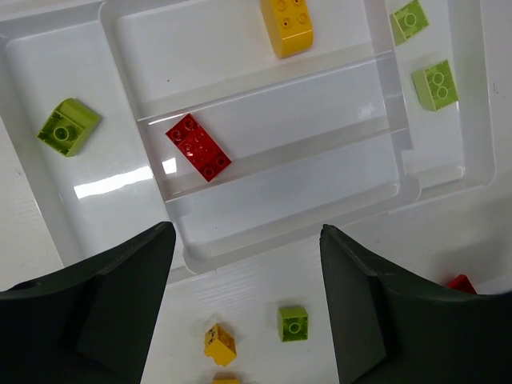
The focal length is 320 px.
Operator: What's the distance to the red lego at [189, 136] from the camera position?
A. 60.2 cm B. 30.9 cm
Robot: B
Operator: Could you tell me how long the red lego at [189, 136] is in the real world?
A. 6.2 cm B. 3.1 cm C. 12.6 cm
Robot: A
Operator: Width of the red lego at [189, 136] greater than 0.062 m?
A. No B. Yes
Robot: A
